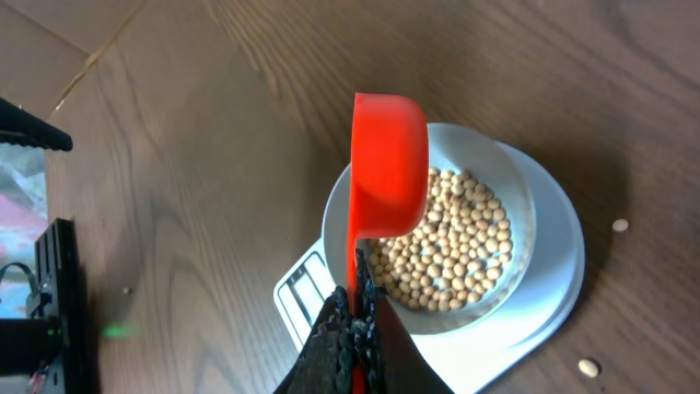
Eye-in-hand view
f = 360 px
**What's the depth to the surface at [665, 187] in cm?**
21.5

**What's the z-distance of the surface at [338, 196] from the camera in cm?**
22.9

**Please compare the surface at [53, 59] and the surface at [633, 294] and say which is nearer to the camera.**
surface at [633, 294]

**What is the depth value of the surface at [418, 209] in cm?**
11.3

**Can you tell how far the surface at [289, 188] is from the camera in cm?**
36.0

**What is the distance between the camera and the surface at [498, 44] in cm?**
30.1

